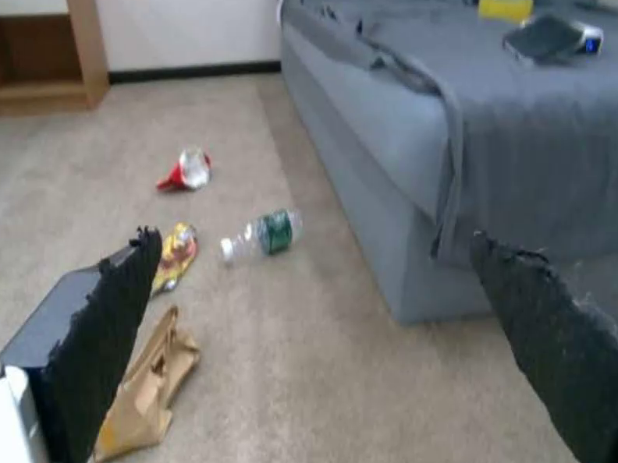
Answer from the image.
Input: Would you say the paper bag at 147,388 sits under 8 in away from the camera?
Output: Nope
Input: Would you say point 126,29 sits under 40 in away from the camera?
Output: Nope
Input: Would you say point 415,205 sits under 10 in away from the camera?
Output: Nope
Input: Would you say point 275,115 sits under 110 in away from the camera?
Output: Yep
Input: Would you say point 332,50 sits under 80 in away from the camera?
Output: Yep
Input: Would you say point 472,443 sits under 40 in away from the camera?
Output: Yep
